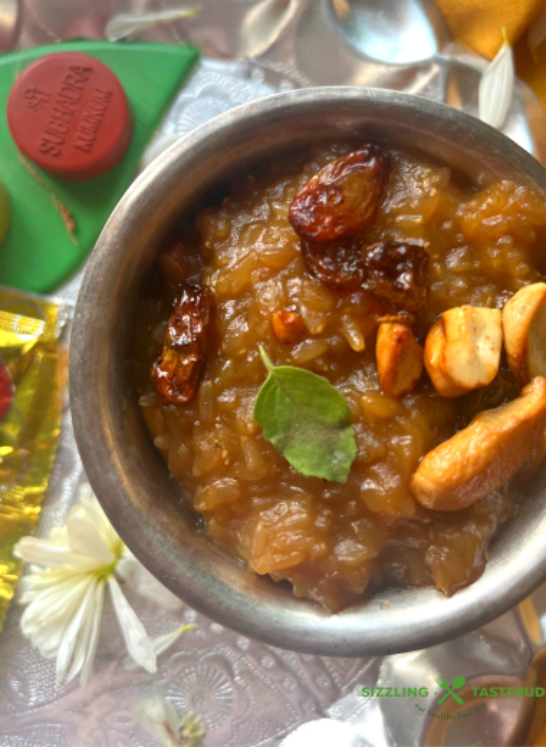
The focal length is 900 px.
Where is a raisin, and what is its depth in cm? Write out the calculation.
Position in the image: (184, 345)
Edge pixels: (170, 404), (199, 286)
Size in the image = sqrt((199 - 170)^2 + (404 - 286)^2) = 122 px
True size: about 1.8 cm
Depth = focal length * true size / size in the image = 900 * 1.8 / 122 = 13.3 cm
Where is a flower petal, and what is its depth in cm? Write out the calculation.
Position in the image: (75, 628)
Edge pixels: (56, 681), (94, 576)
Size in the image = sqrt((94 - 56)^2 + (681 - 576)^2) = 112 px
True size: about 2.0 cm
Depth = focal length * true size / size in the image = 900 * 2.0 / 112 = 16.1 cm
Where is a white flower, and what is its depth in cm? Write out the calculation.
Position in the image: (84, 592)
Edge pixels: (82, 492), (89, 681)
Size in the image = sqrt((89 - 82)^2 + (681 - 492)^2) = 189 px
True size: about 3.5 cm
Depth = focal length * true size / size in the image = 900 * 3.5 / 189 = 16.7 cm
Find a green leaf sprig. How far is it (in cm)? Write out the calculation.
Position in the image: (306, 421)
Edge pixels: (259, 348), (346, 477)
Size in the image = sqrt((346 - 259)^2 + (477 - 348)^2) = 156 px
True size: about 2.2 cm
Depth = focal length * true size / size in the image = 900 * 2.2 / 156 = 12.7 cm
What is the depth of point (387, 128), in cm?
13.5
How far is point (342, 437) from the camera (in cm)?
12.5
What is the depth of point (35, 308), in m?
0.177
